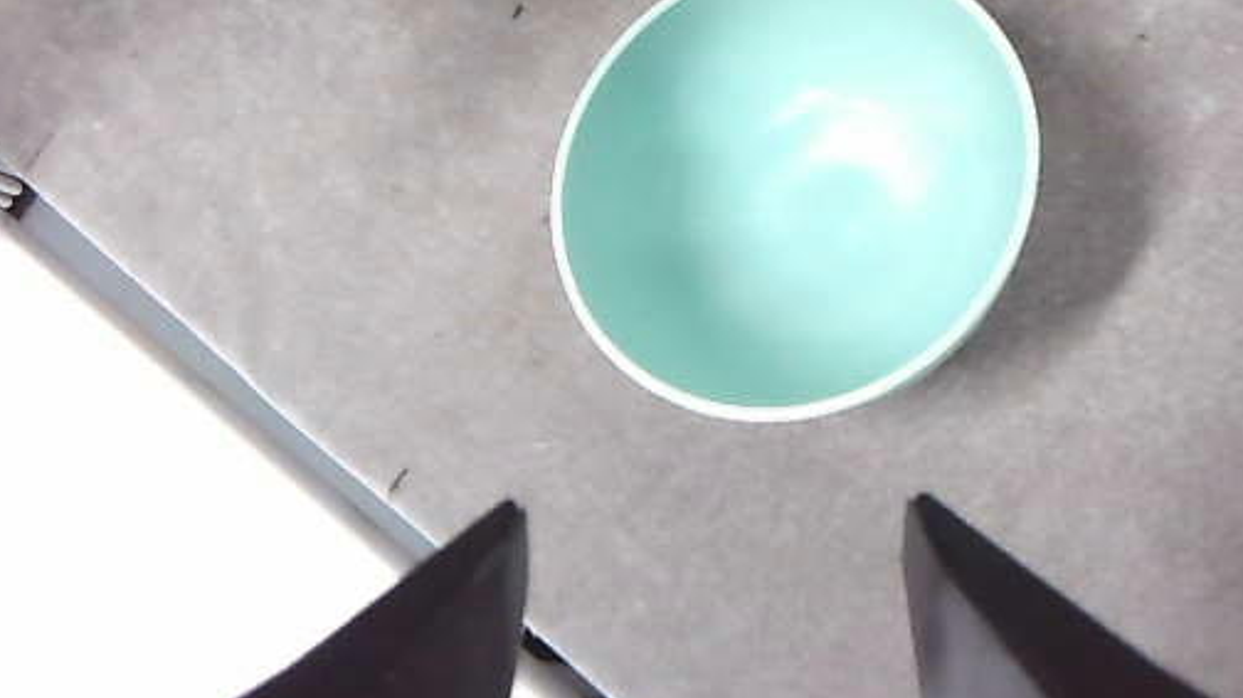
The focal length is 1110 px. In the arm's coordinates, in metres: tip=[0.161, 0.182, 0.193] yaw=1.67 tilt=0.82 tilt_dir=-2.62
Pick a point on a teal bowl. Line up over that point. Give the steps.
Teal bowl: at (797, 166)
Going straight down, the gripper lands at: (990, 620)
Offset right in the image ~ -0.042 m
Offset up in the image ~ 0.124 m
Image right, in the arm's axes = (cos(yaw), sin(yaw)) = (cos(1.67), sin(1.67)) = (-0.099, 0.995)
Image up, in the arm's axes = (-sin(yaw), cos(yaw)) = (-0.995, -0.099)
Move = offset right * image right + offset up * image up = -0.042 * (-0.099, 0.995) + 0.124 * (-0.995, -0.099) = (-0.119, -0.054) m
Target = tip + move = (0.161, 0.182) + (-0.119, -0.054) = (0.042, 0.128) m
Distance to move = sqrt((-0.119)**2 + (-0.054)**2) = 0.131 m
Lined up to begin with (within 0.02 m)? 0.131 >= 0.02, so no
